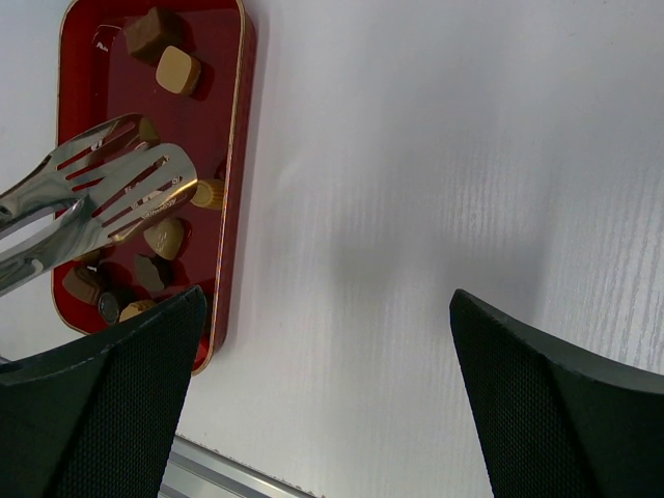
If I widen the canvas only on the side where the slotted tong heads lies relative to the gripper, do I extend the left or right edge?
left
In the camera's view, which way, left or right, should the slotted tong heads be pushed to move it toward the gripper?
right
